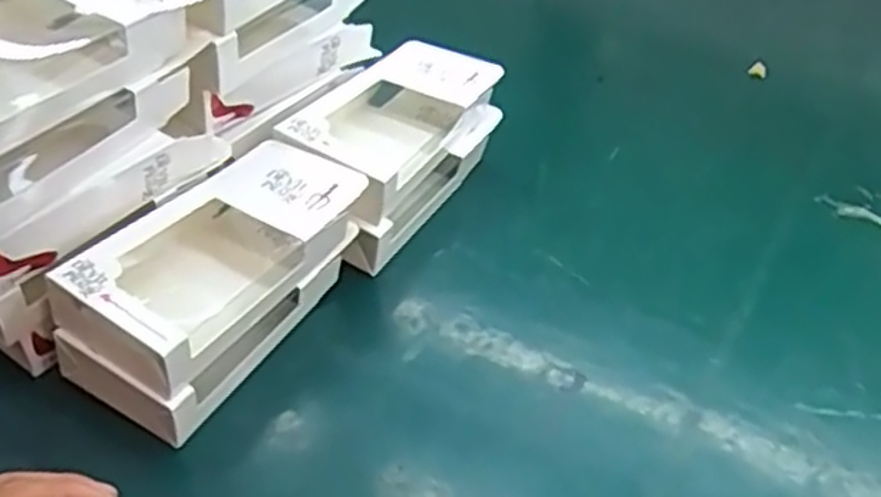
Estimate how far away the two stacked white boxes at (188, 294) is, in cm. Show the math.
Edge pixels: (311, 153), (82, 390)
True size ≈ 21.6 cm
Apparent size = √((311 - 82)² + (390 - 153)²) = 330 px
Focal length ≈ 870 px
Distance from the camera = focal length × true size / apparent size = 870 × 21.6 / 330 = 56.9 cm
